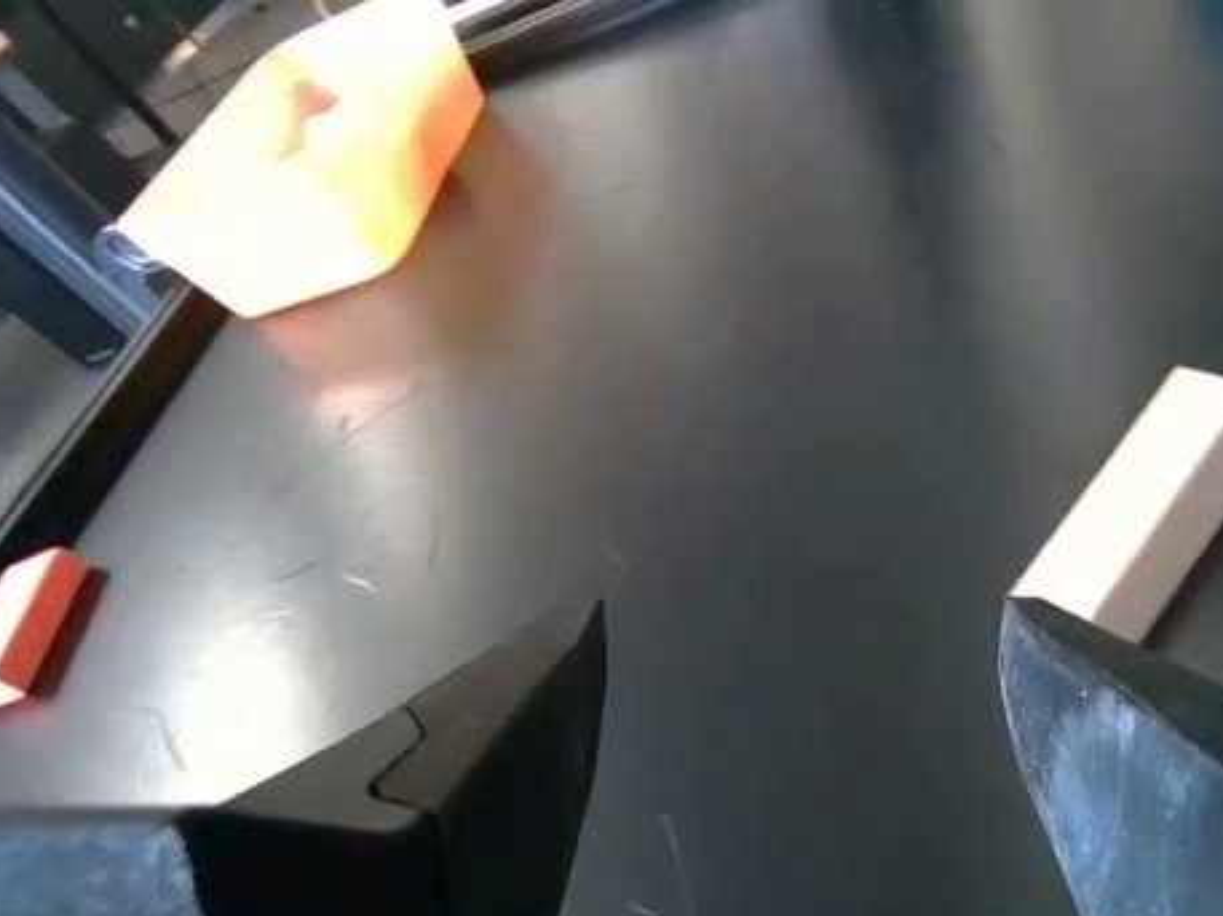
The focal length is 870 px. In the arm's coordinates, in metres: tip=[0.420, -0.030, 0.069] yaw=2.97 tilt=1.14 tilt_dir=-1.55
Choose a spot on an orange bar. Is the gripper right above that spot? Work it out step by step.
Orange bar: pixel (12, 638)
Going straight down, the gripper lands at: (950, 851)
Offset right in the picture ~ -0.323 m
Offset up in the picture ~ 0.115 m
Picture right, in the arm's axes = (cos(yaw), sin(yaw)) = (cos(2.97), sin(2.97)) = (-0.985, 0.171)
Picture up, in the arm's axes = (-sin(yaw), cos(yaw)) = (-0.171, -0.985)
Move = offset right * picture right + offset up * picture up = -0.323 * (-0.985, 0.171) + 0.115 * (-0.171, -0.985) = (0.298, -0.169) m
New position = tip + move = (0.420, -0.030) + (0.298, -0.169) = (0.718, -0.199) m
Length of the move = sqrt(0.298**2 + (-0.169)**2) = 0.343 m
Lined up (within 0.02 m)? 0.343 >= 0.02, so no
